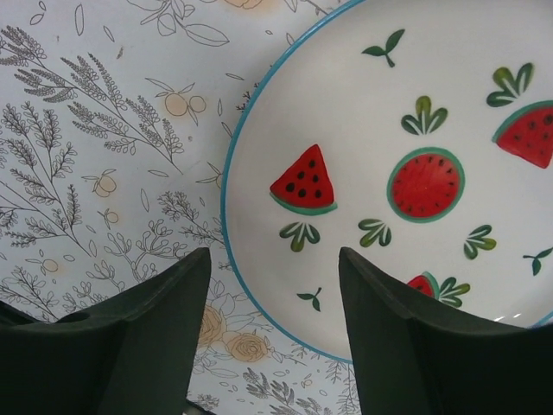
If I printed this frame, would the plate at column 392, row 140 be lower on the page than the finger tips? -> No.
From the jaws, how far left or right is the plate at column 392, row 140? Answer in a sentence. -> Compared with the fingertips, the plate at column 392, row 140 sits off to the side by 6 cm to the right.
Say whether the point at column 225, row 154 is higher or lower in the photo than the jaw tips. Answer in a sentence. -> The point at column 225, row 154 is higher in the photo.
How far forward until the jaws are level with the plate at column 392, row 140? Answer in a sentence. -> The fingertips would draw even with the plate at column 392, row 140 after a forward move of 5 cm.
